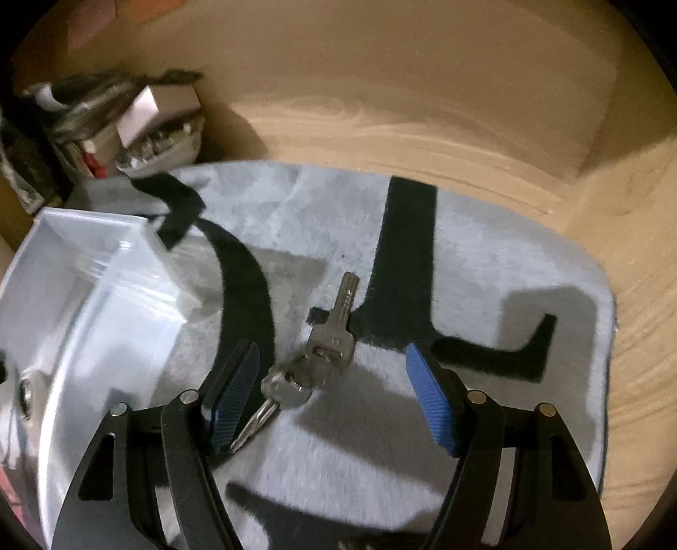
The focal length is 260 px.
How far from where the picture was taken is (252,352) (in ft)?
0.332

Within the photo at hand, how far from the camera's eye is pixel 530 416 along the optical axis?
2.42 inches

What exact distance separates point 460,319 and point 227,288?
0.148 m

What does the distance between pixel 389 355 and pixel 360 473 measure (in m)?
0.066

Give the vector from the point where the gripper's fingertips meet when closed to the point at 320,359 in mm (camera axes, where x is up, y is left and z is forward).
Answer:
(-6, 7, 6)

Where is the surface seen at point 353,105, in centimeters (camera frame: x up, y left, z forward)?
(16.7, -2.0, 20.8)

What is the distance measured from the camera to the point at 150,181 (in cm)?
20.0

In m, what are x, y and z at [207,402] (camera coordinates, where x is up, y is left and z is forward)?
(-0.038, 0.038, 0.068)

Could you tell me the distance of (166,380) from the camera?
0.404ft

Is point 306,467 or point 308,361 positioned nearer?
point 306,467

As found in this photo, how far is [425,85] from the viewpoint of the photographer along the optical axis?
0.566 ft

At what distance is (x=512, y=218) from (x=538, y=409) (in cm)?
17.0

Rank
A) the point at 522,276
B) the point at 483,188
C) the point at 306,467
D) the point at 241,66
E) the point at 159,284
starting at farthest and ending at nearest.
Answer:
1. the point at 483,188
2. the point at 241,66
3. the point at 522,276
4. the point at 159,284
5. the point at 306,467

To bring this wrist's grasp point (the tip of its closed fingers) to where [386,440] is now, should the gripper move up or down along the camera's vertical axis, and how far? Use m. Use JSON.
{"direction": "down", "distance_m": 0.044}

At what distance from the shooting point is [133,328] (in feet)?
0.452

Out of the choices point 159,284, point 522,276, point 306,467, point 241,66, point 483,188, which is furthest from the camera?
point 483,188

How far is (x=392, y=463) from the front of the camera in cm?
10.4

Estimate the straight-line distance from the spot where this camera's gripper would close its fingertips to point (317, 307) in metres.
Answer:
0.032

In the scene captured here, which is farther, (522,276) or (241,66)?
(241,66)

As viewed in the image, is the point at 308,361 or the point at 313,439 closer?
the point at 313,439

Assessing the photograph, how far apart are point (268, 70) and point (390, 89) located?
0.118 meters

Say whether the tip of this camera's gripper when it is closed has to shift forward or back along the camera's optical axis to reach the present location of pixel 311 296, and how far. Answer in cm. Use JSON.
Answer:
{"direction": "forward", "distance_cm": 2.6}

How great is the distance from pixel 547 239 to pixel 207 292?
0.867ft

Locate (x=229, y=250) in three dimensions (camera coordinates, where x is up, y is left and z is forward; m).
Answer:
(0.021, 0.072, 0.174)

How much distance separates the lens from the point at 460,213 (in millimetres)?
184

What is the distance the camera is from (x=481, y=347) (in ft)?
0.446

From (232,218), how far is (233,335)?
9.6 centimetres
